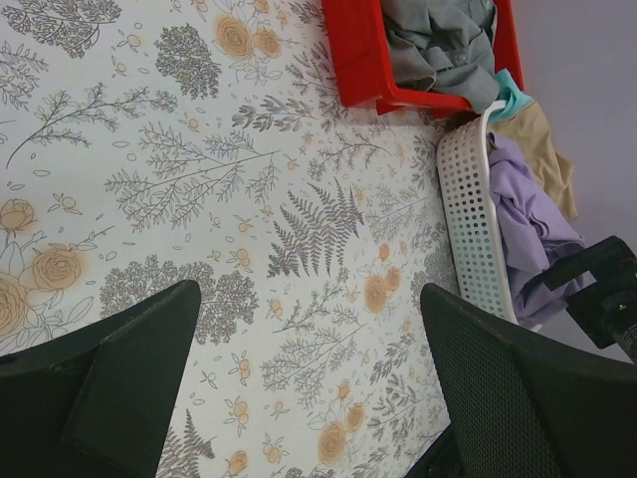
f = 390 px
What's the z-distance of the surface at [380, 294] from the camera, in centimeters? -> The surface at [380, 294] has a depth from the camera of 48.1 cm.
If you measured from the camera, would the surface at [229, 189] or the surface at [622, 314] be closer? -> Of the surface at [229, 189] and the surface at [622, 314], nearest the camera position is the surface at [229, 189].
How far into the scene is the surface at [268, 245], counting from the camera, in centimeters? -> The range from the camera to the surface at [268, 245] is 36.7 cm.
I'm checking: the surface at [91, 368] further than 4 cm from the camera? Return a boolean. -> True
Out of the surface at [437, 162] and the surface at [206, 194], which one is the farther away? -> Checking the surface at [437, 162] against the surface at [206, 194], the farther from the camera turns out to be the surface at [437, 162].
